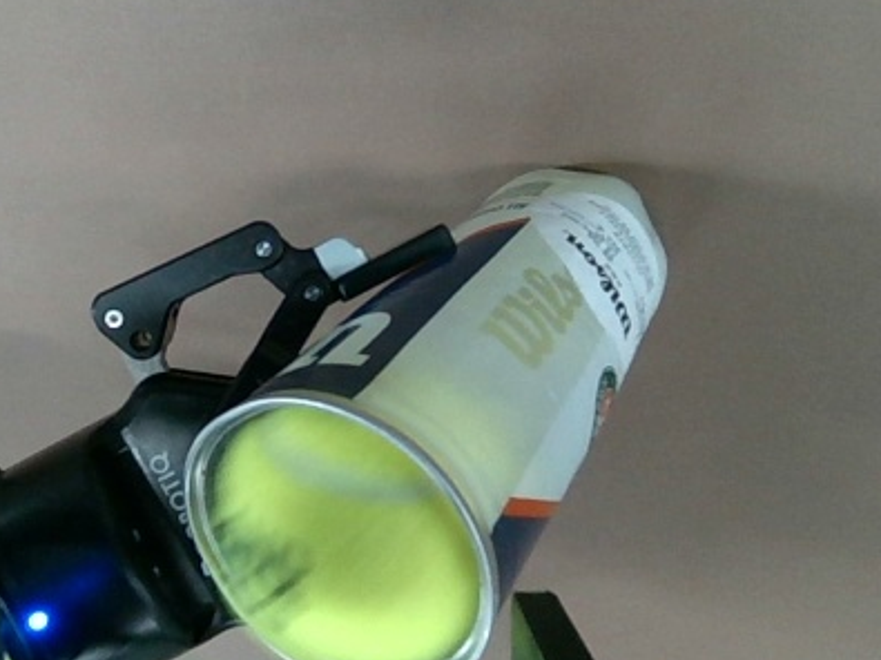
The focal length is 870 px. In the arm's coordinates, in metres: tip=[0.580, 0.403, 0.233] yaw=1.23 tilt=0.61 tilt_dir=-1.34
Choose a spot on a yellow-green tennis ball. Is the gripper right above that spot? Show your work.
Yellow-green tennis ball: at (346, 558)
Spot straight below the gripper: (355, 495)
Error right in the picture ≈ 0.000 m
Error up in the picture ≈ -0.015 m
Picture right, in the arm's axes = (cos(yaw), sin(yaw)) = (cos(1.23), sin(1.23)) = (0.334, 0.942)
Picture up, in the arm's axes = (-sin(yaw), cos(yaw)) = (-0.942, 0.334)
Move = error right * picture right + error up * picture up = 0.000 * (0.334, 0.942) + (-0.015) * (-0.942, 0.334) = (0.014, -0.005) m
Goal = tip + move = (0.580, 0.403) + (0.014, -0.005) = (0.594, 0.398) m
Distance to move = sqrt(0.014^2 + (-0.005)^2) = 0.015 m
Lined up (within 0.02 m)? 0.015 < 0.02, so yes
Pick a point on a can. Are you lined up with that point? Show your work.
Can: at (371, 502)
Spot straight below the gripper: (355, 495)
Error right in the picture ≈ 0.003 m
Error up in the picture ≈ -0.001 m
Picture right, in the arm's axes = (cos(yaw), sin(yaw)) = (cos(1.23), sin(1.23)) = (0.334, 0.942)
Picture up, in the arm's axes = (-sin(yaw), cos(yaw)) = (-0.942, 0.334)
Move = error right * picture right + error up * picture up = 0.003 * (0.334, 0.942) + (-0.001) * (-0.942, 0.334) = (0.002, 0.002) m
Goal = tip + move = (0.580, 0.403) + (0.002, 0.002) = (0.582, 0.405) m
Distance to move = sqrt(0.002^2 + 0.002^2) = 0.003 m
Lined up (within 0.02 m)? 0.003 < 0.02, so yes
